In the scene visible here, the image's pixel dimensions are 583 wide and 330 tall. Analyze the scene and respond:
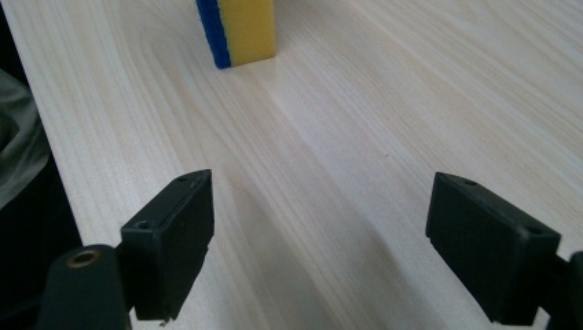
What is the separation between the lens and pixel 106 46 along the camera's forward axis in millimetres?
176

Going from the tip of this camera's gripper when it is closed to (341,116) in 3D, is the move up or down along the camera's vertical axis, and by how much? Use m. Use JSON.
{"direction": "up", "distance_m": 0.031}

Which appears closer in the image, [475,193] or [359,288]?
[475,193]

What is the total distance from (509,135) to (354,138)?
7.7 centimetres

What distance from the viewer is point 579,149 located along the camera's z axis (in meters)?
0.14

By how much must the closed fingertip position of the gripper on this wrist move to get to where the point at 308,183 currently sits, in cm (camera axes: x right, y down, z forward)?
(-0.1, 0.2, 2.5)

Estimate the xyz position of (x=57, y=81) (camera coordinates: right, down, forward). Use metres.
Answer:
(-0.130, -0.046, 0.165)

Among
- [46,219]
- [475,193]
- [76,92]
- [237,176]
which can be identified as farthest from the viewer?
[46,219]

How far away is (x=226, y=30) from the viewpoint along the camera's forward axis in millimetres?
145

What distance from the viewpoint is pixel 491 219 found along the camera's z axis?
2.75 inches

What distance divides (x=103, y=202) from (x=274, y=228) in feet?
0.26

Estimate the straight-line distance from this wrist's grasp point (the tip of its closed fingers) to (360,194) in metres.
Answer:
0.03

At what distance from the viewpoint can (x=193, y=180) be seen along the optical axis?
8.5 cm

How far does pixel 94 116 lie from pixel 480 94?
0.666 ft

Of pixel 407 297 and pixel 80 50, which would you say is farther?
pixel 80 50

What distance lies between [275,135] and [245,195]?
3.4cm

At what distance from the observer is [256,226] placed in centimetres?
13.0

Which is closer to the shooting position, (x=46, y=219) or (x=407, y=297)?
(x=407, y=297)

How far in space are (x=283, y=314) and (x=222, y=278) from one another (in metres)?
0.03

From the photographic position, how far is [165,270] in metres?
0.07

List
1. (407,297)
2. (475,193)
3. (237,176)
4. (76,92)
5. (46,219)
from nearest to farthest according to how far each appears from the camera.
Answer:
(475,193)
(407,297)
(237,176)
(76,92)
(46,219)

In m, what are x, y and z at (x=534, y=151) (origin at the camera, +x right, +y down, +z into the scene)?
(0.117, -0.006, 0.142)

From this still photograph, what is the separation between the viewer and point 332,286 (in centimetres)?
11.9

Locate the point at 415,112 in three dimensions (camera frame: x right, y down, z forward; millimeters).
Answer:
(64, -27, 153)

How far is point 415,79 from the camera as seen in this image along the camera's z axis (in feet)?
0.53

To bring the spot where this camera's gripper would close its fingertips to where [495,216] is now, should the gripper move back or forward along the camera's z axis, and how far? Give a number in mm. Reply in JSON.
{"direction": "back", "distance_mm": 43}

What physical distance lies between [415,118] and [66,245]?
257 millimetres
